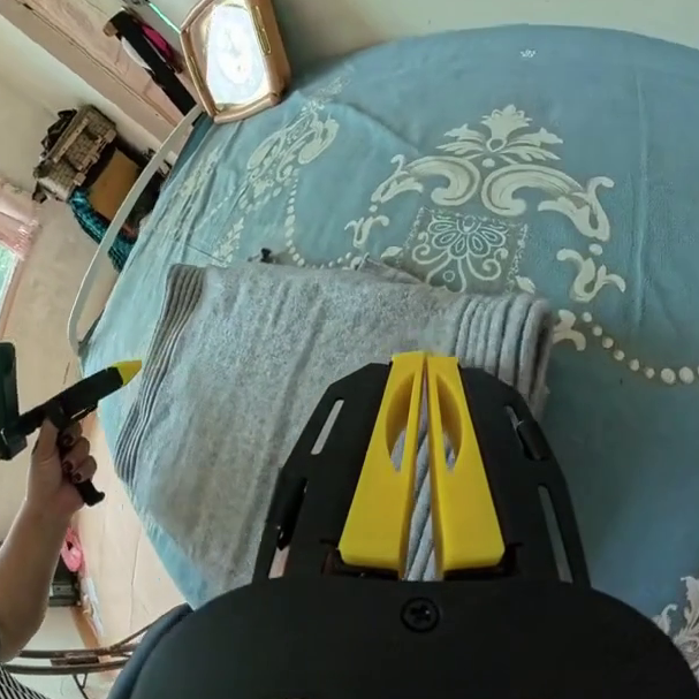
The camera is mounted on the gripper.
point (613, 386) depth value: 0.187 m
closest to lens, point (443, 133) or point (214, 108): point (443, 133)
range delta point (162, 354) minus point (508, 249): 0.195 m
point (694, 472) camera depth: 0.130 m
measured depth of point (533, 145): 0.282 m
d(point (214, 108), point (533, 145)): 1.084 m
